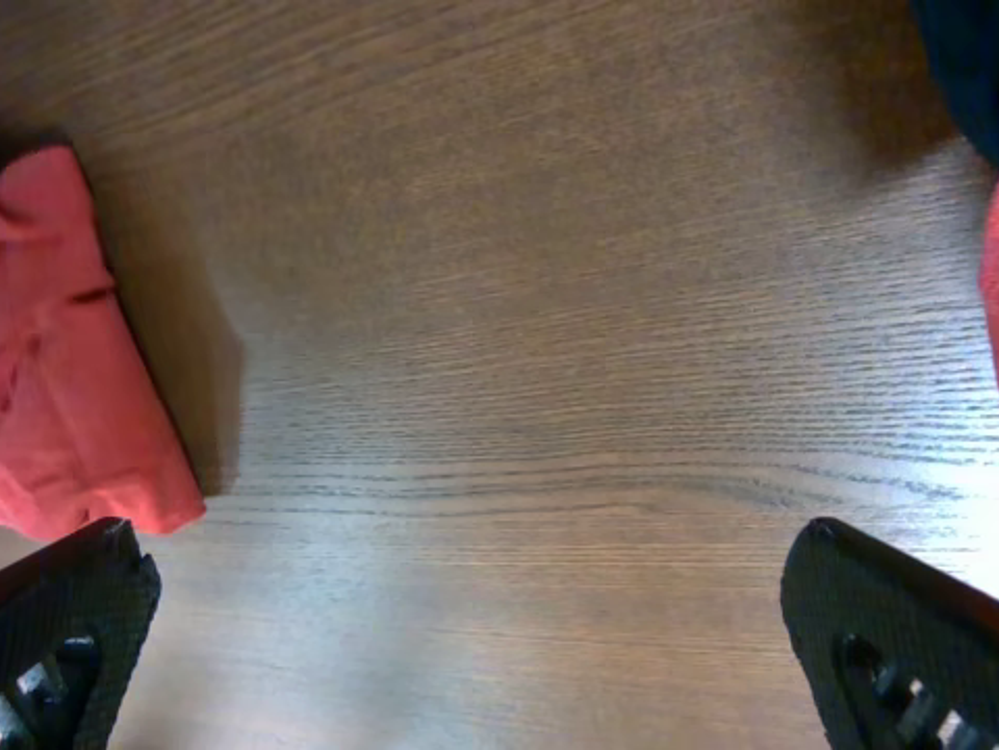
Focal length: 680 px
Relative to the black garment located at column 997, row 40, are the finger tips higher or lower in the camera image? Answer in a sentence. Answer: The finger tips are lower in the camera image.
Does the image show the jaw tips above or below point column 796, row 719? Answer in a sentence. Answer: In the image, the jaw tips are above point column 796, row 719.
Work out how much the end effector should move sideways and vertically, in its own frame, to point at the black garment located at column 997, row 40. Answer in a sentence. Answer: The gripper should go 10.7 cm right and 7.6 cm up.
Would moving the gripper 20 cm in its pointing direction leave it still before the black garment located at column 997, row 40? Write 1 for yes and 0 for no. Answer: 0
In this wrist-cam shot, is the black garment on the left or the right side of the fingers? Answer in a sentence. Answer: For the black garment, it's right.
